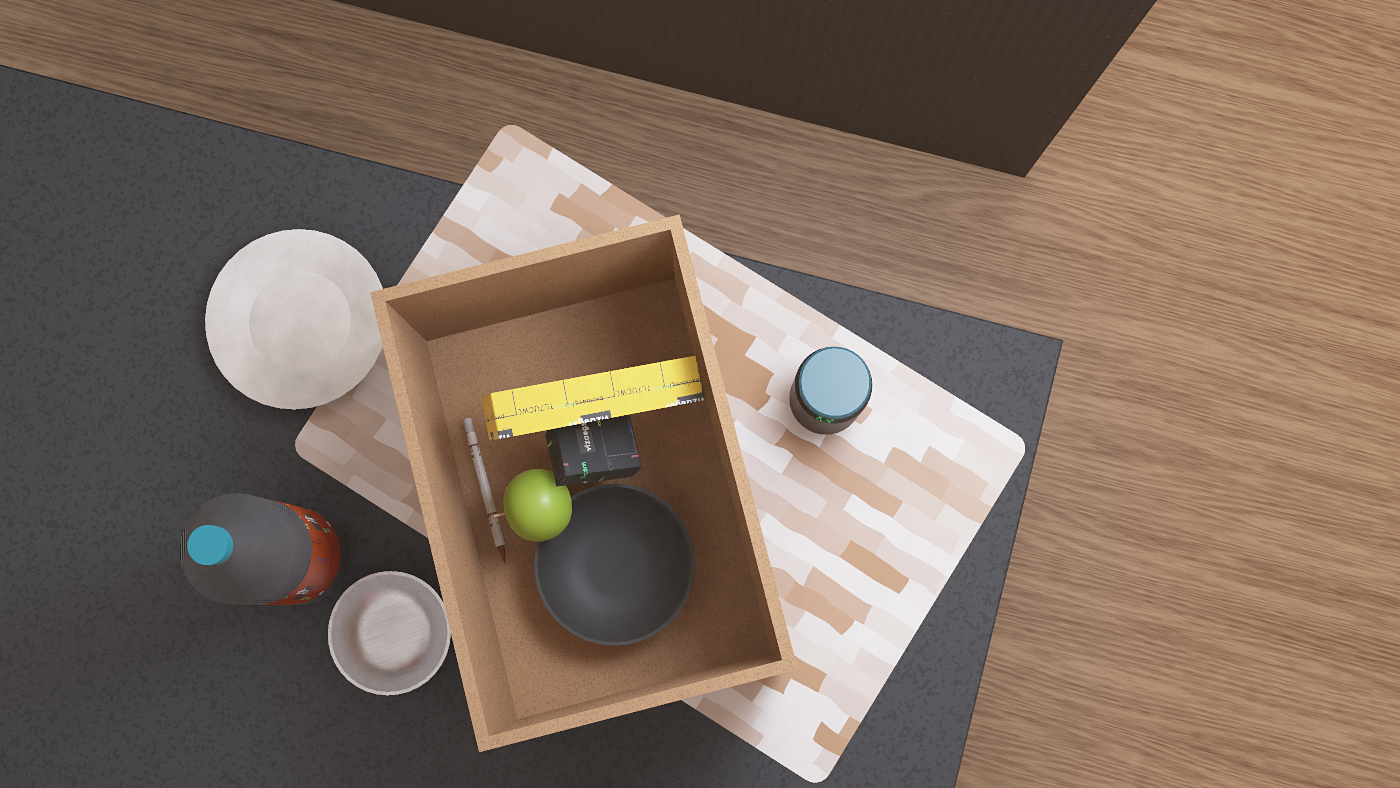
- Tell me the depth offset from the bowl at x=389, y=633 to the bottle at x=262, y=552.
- That's about -25 cm.
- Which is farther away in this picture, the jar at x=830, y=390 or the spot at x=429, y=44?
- I think the spot at x=429, y=44.
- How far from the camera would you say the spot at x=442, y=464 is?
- Somewhere near 153 cm.
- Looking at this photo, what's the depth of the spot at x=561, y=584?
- About 160 cm.
